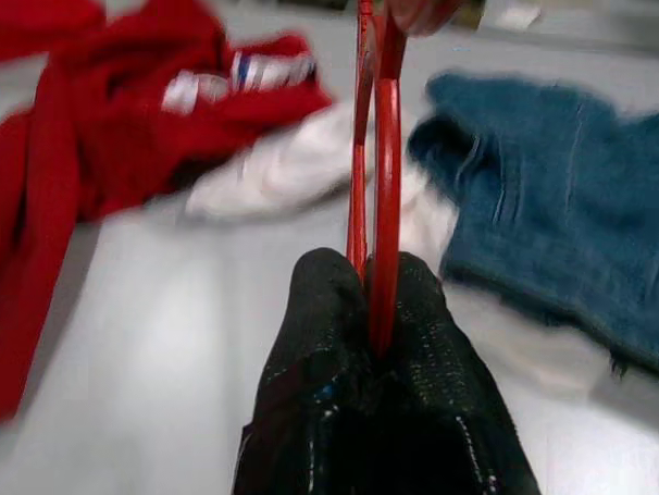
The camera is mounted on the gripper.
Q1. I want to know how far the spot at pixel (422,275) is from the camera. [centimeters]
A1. about 7.9 centimeters

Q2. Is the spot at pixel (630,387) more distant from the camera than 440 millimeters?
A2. no

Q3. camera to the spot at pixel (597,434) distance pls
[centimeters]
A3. about 20.1 centimeters

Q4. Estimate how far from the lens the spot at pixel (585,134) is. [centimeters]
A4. about 31.6 centimeters

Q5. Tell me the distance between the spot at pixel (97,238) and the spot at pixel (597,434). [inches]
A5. about 11.5 inches

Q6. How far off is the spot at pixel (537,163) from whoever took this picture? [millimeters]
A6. about 274 millimeters

